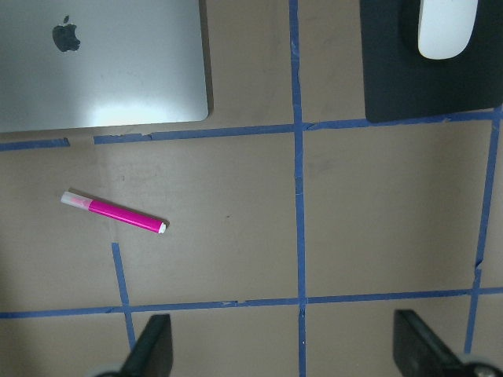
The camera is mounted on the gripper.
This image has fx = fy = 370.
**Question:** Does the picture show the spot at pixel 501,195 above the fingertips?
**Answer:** yes

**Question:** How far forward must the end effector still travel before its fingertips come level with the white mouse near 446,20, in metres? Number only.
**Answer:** 0.256

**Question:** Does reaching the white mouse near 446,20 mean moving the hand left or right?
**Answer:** right

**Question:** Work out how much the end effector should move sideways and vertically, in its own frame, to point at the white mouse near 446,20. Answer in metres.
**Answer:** 0.194 to the right, 0.212 up

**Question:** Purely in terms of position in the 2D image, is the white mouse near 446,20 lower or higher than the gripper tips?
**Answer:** higher

